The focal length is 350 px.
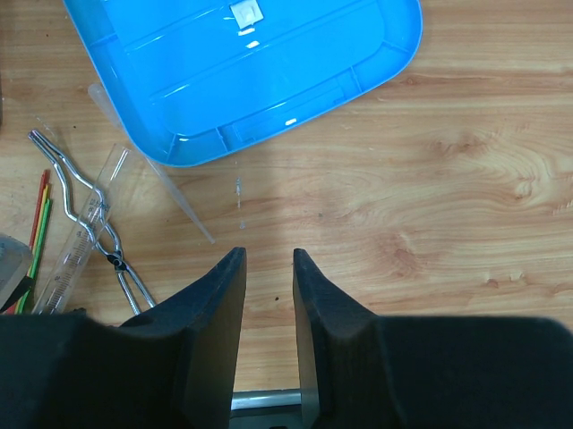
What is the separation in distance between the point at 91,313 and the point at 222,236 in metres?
0.129

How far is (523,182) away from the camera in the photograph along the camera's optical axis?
29.1 cm

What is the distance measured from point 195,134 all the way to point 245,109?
4.4cm

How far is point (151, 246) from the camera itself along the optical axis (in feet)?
0.944

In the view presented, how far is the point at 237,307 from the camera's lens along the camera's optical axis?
0.398 feet

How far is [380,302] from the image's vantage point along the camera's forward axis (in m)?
0.297

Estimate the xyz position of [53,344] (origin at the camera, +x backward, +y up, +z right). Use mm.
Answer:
(-32, -12, -21)

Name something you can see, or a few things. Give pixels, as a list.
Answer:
- clear pipette (173, 191)

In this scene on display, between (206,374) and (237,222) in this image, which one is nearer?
(206,374)

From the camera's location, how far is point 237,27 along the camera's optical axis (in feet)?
0.874

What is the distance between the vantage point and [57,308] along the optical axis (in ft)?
0.949

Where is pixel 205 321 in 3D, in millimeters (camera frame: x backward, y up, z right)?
(-74, -23, -17)

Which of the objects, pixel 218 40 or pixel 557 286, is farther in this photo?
pixel 557 286

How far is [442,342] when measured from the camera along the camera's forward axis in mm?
32

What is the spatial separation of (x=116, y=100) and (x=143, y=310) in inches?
6.75

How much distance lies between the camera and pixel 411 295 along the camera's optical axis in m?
0.297

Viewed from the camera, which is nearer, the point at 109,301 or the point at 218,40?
the point at 218,40

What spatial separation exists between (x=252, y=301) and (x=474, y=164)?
0.717 feet
